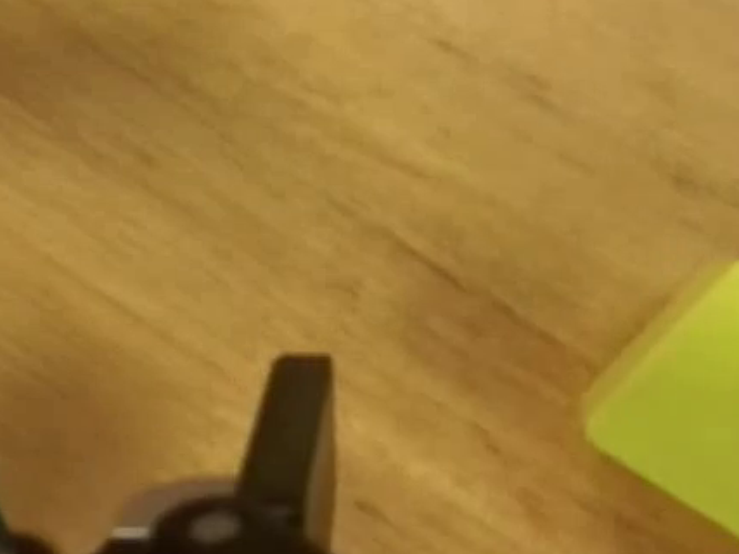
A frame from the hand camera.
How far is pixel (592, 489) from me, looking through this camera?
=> Depth: 17.9 cm.
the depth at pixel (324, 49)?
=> Pixel (324, 49) sits about 18.6 cm away.
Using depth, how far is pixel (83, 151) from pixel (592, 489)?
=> Around 9.0 cm, point to point.
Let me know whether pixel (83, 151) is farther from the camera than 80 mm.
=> Yep
